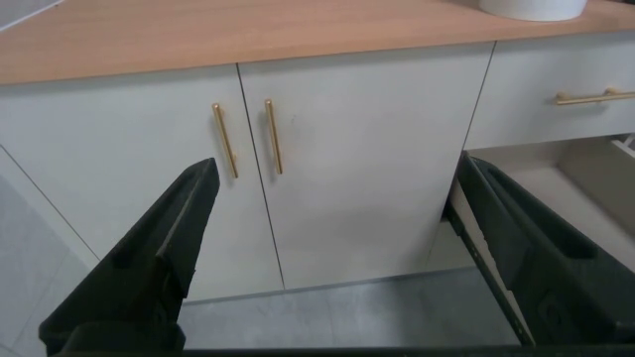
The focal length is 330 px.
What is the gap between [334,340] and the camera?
946mm

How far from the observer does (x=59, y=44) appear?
0.509m

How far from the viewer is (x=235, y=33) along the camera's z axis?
1.671 ft

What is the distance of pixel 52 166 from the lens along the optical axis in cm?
53.5

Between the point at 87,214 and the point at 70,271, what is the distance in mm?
162

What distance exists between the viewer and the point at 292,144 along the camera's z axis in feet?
1.916

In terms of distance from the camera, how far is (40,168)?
0.534 m

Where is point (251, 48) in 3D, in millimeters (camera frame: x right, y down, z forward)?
(-90, -187, 454)

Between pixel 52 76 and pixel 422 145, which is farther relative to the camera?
pixel 422 145

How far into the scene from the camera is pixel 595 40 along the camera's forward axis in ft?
1.740

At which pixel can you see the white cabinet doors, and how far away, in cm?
(327, 158), 61.8 cm

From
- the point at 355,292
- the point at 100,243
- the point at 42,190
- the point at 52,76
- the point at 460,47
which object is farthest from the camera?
the point at 355,292

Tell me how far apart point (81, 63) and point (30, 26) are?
306mm

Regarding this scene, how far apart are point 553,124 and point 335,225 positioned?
19.48 inches

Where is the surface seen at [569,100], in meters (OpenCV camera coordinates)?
(0.455, -0.145, 0.579)

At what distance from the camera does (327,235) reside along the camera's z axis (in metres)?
0.782

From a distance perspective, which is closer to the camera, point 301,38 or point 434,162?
point 301,38

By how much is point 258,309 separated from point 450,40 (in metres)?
0.904
